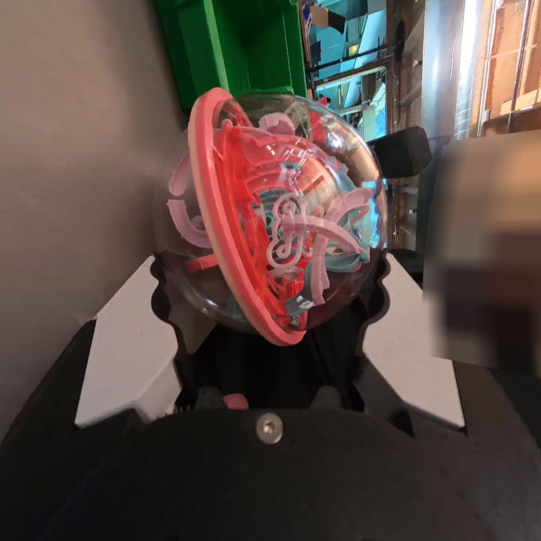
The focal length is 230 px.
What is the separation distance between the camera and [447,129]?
360.0 cm

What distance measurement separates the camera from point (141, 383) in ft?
0.201

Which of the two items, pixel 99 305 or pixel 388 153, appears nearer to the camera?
pixel 99 305

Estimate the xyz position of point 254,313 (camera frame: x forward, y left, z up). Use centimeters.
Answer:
(9.8, 0.7, -1.9)

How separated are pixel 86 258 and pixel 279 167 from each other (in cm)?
10.9

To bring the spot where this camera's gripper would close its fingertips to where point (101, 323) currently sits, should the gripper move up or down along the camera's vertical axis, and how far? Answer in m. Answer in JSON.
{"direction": "down", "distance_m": 0.034}

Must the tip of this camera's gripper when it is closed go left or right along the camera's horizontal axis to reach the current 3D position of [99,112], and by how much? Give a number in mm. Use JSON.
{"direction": "left", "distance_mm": 100}

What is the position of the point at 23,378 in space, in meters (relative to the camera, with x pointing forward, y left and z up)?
(0.091, 0.099, -0.043)

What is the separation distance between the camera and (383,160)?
250mm

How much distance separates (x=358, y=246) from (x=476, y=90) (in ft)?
14.847

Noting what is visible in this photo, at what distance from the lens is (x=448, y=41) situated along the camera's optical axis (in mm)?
3222

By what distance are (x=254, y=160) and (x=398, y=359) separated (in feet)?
0.313

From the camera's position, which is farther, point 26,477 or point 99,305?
point 99,305

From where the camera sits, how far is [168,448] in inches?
1.81

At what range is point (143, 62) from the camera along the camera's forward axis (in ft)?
0.554

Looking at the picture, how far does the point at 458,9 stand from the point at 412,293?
528.7 centimetres

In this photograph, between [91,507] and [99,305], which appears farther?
[99,305]

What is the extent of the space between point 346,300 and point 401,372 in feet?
0.212

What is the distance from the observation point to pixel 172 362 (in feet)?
0.220

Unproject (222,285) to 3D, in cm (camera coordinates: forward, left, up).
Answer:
(10.8, 2.3, -0.7)

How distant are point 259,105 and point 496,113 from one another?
15.221 feet

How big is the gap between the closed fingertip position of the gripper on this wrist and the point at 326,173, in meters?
0.059

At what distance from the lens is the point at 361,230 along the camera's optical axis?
11.6cm

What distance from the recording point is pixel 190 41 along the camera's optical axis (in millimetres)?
175

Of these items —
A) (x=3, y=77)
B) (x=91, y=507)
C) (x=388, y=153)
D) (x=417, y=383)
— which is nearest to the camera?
(x=91, y=507)

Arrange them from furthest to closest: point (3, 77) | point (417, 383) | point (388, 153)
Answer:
point (388, 153), point (3, 77), point (417, 383)

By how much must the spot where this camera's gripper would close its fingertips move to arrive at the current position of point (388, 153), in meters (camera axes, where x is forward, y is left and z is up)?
(0.088, -0.124, 0.108)
